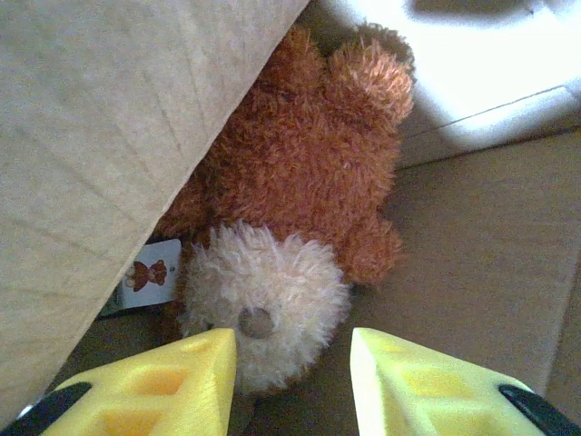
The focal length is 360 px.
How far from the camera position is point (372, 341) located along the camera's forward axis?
0.268ft

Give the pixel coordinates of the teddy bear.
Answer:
(299, 173)

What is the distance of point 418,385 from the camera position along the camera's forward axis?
7.3 centimetres

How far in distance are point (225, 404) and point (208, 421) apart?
1.6 cm

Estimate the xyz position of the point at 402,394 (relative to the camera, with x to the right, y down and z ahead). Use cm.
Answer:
(2.0, 3.1, 6.2)

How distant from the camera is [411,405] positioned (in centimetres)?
5.9

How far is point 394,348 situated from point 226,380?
3.9cm

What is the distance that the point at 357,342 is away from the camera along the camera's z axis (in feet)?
0.280

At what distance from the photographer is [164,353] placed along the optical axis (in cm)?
7.6

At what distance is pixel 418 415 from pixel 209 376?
38 mm

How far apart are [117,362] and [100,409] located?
0.015m

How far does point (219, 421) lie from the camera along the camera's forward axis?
7.7cm

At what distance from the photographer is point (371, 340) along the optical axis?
82mm

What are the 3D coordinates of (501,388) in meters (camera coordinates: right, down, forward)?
(0.038, 0.030, 0.063)

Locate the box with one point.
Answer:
(482, 236)

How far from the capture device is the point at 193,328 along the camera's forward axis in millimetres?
142
